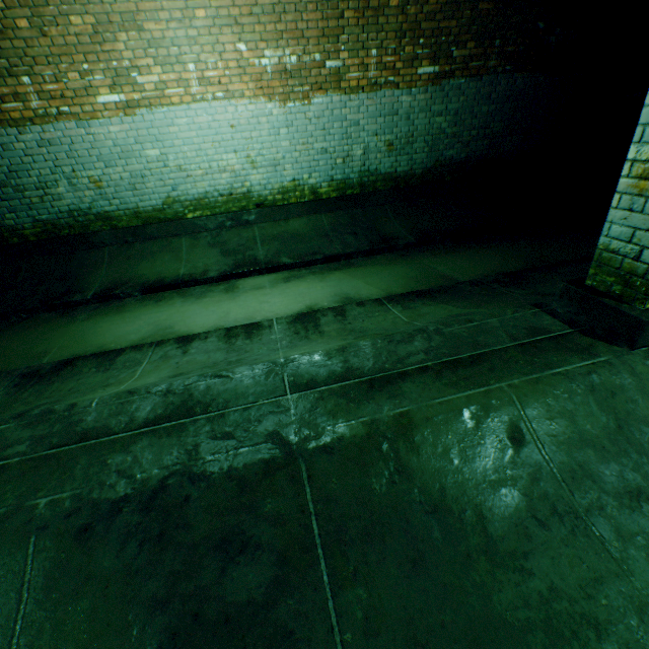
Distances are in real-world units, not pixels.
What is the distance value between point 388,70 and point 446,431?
19.5 feet

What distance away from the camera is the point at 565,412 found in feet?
6.02

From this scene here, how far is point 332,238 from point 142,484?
4798mm

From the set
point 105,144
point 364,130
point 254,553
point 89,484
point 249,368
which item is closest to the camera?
point 254,553

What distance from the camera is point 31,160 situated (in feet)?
16.0

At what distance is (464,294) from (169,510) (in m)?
3.34

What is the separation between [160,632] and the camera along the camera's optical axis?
51.6 inches

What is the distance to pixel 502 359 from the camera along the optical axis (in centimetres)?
214

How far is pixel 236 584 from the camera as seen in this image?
55.1 inches

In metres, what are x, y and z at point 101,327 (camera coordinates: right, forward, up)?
(-2.81, 4.09, -0.03)

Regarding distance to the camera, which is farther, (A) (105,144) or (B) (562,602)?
(A) (105,144)

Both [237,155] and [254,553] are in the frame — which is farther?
[237,155]

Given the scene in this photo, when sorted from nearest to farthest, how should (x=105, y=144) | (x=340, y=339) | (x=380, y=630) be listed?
1. (x=380, y=630)
2. (x=340, y=339)
3. (x=105, y=144)

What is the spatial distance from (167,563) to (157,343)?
2.38 meters

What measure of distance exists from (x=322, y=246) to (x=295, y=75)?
2.65 meters

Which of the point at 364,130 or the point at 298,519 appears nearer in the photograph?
the point at 298,519

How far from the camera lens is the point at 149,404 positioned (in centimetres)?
209

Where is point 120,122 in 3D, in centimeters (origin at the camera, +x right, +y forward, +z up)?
(-308, 489, 305)

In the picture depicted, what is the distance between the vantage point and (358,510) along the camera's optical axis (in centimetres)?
157

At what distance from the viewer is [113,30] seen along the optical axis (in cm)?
433

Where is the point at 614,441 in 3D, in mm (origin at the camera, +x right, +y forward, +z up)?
(1571, 1761, -636)

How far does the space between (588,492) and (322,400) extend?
142 centimetres

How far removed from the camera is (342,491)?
63.2 inches
